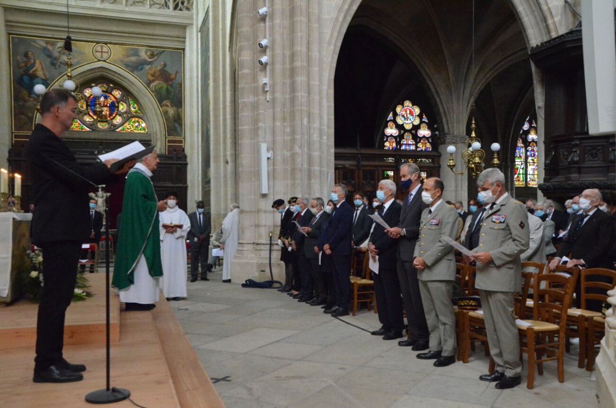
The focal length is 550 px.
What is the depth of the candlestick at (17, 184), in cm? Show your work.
Endpoints: (17, 173), (17, 196)
Actual span ≈ 20.5 cm
Apparent span = 196 − 173 = 23 px
Depth = focal length × actual span / apparent span = 550 × 20.5 / 23 = 490.2 cm
